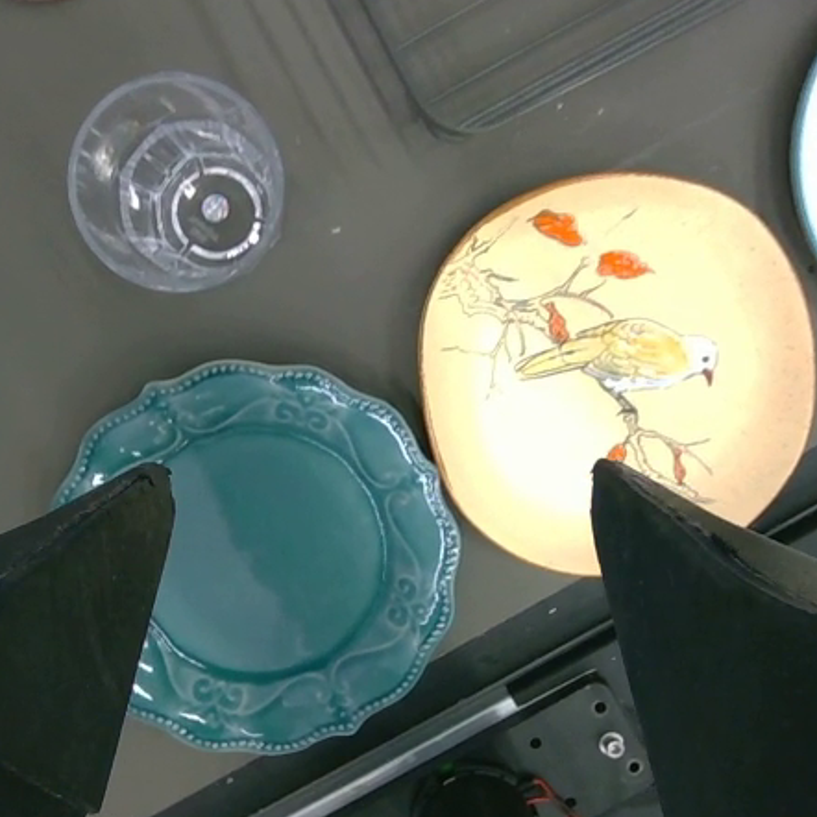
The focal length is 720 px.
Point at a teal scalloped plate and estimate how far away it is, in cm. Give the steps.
Position in the image: (304, 607)
Edge pixels: (201, 367), (336, 735)
Size in the image = √((336 − 201)² + (735 − 367)²) = 392 px
True size ≈ 20.1 cm
Distance = focal length × true size / size in the image = 720 × 20.1 / 392 = 36.9 cm
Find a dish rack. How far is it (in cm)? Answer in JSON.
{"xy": [488, 26], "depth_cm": 36.0}
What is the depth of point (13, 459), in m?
0.38
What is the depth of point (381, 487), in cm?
36.8
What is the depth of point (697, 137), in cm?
36.9
